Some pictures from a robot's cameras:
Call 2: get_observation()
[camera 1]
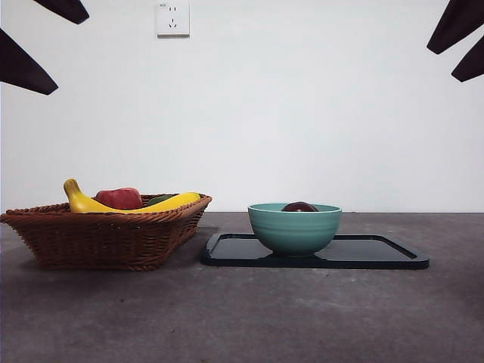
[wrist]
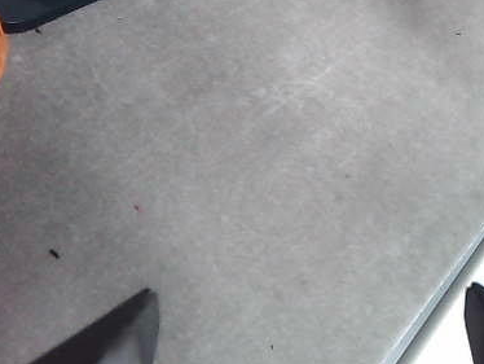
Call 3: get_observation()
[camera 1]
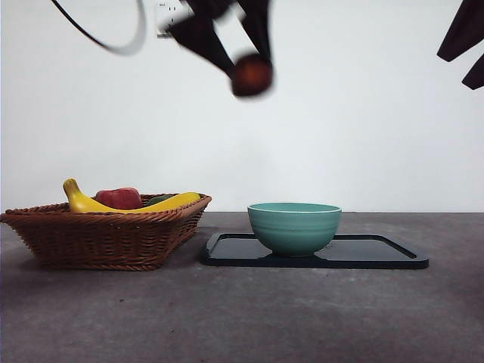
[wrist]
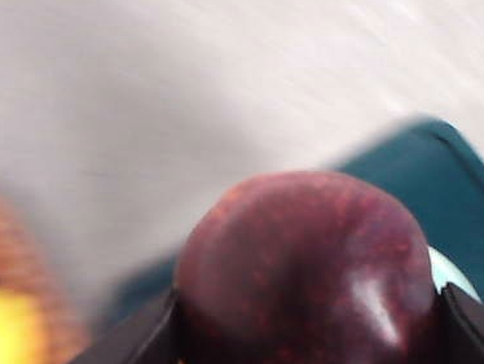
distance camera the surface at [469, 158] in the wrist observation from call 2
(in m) Its depth is about 0.384 m.
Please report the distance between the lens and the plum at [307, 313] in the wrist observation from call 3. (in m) Maybe 0.099 m.
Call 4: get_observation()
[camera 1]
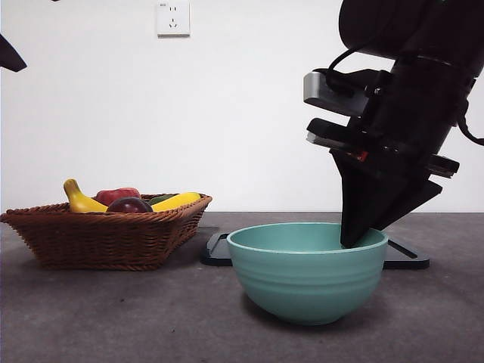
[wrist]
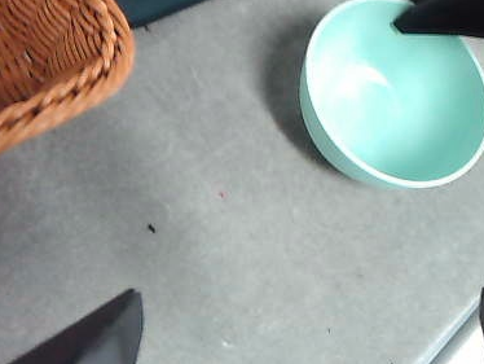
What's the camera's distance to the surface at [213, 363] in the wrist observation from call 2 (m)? Looks like 0.288 m.
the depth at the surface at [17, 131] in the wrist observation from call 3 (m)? Depth: 0.406 m.
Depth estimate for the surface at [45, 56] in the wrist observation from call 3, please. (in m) Looks like 0.427 m.
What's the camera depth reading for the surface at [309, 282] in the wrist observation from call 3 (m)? Somewhere near 0.101 m.
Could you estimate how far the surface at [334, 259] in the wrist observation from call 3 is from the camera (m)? The depth is 0.102 m.
